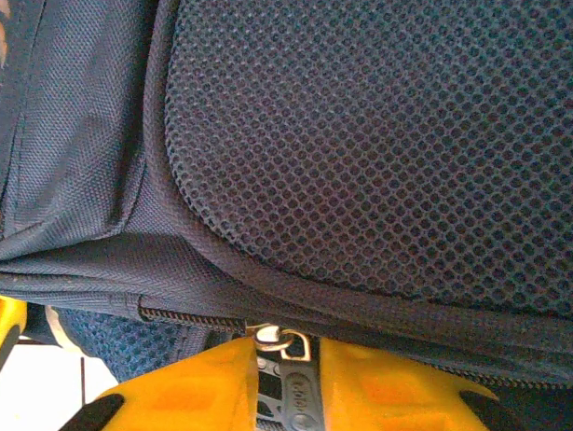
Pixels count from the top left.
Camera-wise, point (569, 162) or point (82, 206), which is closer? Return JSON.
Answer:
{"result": "point (569, 162)"}
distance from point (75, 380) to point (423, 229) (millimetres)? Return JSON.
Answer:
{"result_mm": 233}
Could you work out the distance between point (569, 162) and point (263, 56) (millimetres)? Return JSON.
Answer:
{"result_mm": 72}
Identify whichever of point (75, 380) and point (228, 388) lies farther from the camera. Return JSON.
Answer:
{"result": "point (75, 380)"}
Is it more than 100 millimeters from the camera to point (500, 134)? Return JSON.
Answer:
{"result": false}
